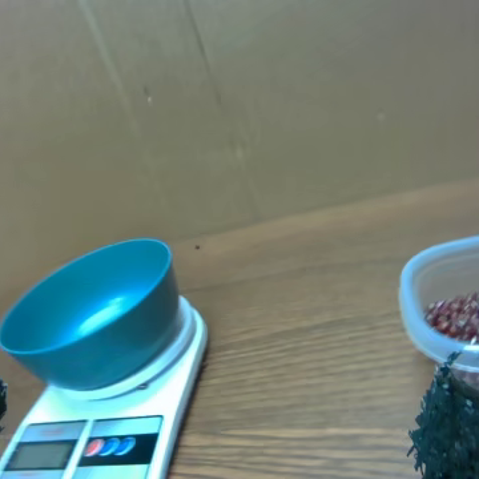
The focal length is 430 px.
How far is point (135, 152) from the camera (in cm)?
64.7
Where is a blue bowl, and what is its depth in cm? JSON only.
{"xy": [89, 297], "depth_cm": 46.2}
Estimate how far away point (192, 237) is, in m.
0.685
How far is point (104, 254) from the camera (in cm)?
46.4
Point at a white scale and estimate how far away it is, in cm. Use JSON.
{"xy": [95, 434], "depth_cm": 34.2}
